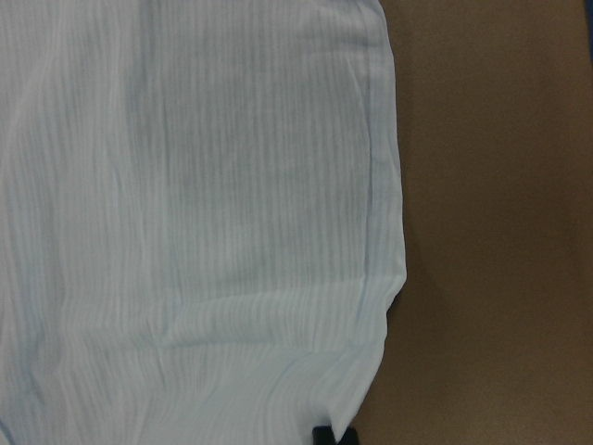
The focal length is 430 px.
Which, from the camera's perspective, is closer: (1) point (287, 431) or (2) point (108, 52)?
(1) point (287, 431)

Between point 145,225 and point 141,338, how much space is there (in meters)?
0.067

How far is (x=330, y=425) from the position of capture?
0.156 meters

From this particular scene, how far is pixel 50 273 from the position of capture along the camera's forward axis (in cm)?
26.3

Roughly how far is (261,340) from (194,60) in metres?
0.165

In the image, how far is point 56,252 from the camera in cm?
26.2

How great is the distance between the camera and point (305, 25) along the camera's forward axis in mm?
235

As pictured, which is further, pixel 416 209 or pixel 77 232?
pixel 77 232

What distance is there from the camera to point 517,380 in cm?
22.2

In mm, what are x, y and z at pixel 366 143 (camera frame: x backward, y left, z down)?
(-232, -37, -42)

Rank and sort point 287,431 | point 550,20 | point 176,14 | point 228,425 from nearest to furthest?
point 287,431 < point 228,425 < point 550,20 < point 176,14

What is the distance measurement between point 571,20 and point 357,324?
191 mm

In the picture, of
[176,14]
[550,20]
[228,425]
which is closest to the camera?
[228,425]

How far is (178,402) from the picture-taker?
245mm

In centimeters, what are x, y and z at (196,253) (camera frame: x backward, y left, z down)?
(-24.8, 5.8, 1.9)

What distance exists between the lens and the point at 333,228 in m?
0.235

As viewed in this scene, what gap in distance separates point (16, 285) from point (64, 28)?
0.161 m

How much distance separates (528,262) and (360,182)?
3.76 inches

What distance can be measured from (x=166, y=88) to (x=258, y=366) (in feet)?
0.548

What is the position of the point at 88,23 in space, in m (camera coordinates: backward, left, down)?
(-0.258, 0.126, -0.119)

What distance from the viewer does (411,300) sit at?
0.230 metres

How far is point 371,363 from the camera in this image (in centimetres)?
19.2

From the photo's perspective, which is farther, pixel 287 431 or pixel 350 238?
pixel 350 238
